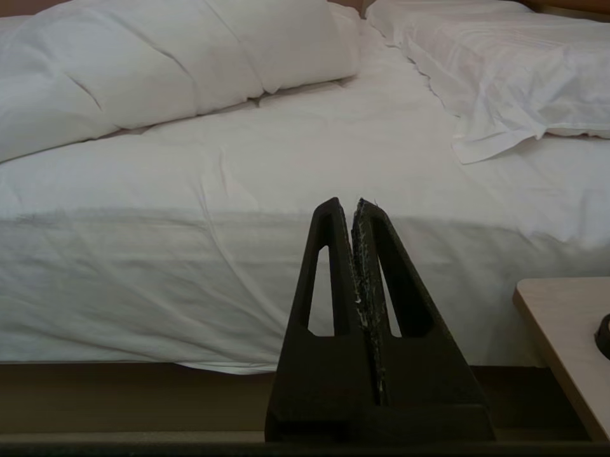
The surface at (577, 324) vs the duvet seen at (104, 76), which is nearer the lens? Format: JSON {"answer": "surface at (577, 324)"}
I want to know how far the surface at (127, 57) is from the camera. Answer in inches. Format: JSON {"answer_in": 22.9}
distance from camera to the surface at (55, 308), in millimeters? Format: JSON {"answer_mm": 526}
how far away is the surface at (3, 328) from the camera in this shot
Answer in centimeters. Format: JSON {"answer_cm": 55.0}
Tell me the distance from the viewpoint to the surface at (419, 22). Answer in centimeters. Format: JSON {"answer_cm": 104.4}
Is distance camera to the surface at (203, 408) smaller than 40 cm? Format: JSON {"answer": false}
